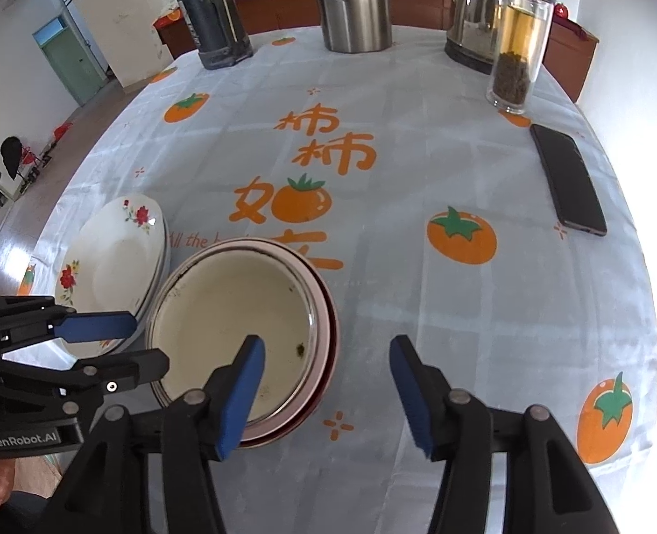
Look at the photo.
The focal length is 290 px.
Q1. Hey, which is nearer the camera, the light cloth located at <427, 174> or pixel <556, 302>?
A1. pixel <556, 302>

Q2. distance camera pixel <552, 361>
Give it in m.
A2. 0.167

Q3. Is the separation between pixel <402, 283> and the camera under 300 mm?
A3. Yep.

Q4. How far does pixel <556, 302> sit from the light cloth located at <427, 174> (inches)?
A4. 6.7

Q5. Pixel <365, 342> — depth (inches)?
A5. 7.8

